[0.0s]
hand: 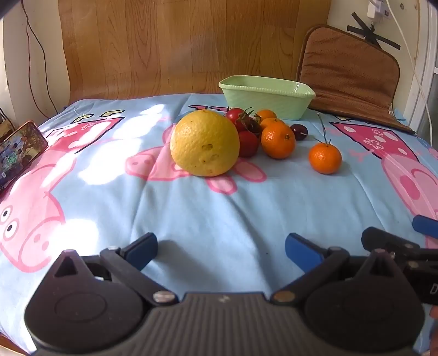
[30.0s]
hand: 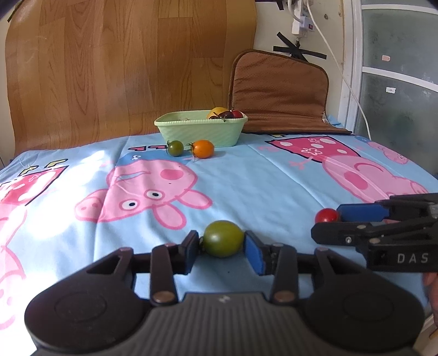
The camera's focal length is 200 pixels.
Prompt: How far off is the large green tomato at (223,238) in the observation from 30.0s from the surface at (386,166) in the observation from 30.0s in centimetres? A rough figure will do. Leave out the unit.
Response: 39

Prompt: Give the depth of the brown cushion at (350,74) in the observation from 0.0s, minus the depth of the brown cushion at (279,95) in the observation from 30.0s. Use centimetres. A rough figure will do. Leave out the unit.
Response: -14

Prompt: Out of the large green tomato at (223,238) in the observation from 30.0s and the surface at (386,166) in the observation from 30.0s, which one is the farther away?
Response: surface at (386,166) in the observation from 30.0s

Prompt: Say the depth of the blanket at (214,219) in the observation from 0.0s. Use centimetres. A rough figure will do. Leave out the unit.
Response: 16

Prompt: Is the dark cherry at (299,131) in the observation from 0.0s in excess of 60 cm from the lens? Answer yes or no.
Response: no

